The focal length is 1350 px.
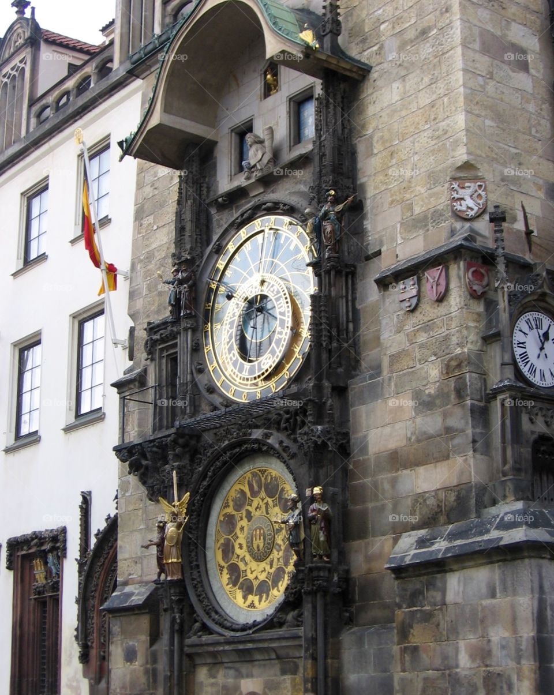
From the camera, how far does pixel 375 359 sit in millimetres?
14594

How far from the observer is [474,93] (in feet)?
47.1

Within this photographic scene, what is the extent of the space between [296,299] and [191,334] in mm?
1950

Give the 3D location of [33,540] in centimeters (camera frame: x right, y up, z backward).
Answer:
(-393, -312, -2181)

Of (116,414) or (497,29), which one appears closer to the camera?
(497,29)

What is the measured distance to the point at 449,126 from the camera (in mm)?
14273

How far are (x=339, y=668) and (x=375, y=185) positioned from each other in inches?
208

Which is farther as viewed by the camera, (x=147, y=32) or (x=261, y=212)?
(x=147, y=32)

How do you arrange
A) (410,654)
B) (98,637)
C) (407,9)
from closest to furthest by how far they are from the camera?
(410,654) < (407,9) < (98,637)

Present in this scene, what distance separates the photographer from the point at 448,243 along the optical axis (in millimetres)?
13773

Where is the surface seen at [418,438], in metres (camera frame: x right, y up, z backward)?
(1.43, -0.92, -13.71)

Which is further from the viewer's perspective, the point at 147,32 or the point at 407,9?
the point at 147,32

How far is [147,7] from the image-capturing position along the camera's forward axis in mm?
22500

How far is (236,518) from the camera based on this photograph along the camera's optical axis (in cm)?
1582

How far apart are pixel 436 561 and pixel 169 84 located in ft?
25.6

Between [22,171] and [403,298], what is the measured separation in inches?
507

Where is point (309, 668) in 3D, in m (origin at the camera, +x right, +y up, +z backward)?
(0.33, -3.29, -13.85)

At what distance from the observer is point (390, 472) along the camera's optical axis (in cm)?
1399

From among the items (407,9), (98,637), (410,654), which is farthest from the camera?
(98,637)

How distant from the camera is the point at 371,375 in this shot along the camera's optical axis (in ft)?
47.6

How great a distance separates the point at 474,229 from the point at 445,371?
1547mm

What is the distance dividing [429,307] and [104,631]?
27.5 feet

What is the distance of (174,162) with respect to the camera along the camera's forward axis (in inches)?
716
